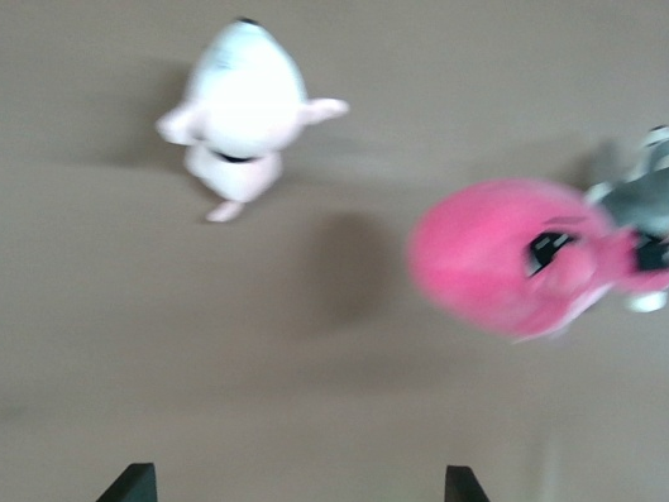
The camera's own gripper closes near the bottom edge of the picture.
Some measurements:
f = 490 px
Report the distance the toy at (x=244, y=108) lies ahead of the fingertips along the gripper's heading. (in centimetres) Digits only.
27.1
Work out whether, in its camera frame, the gripper shifts up or down to point straight at the toy at (x=244, y=108).
up
Is the tool tip left of the toy at (x=244, y=108)? Write 1 for yes and 0 for no.
0
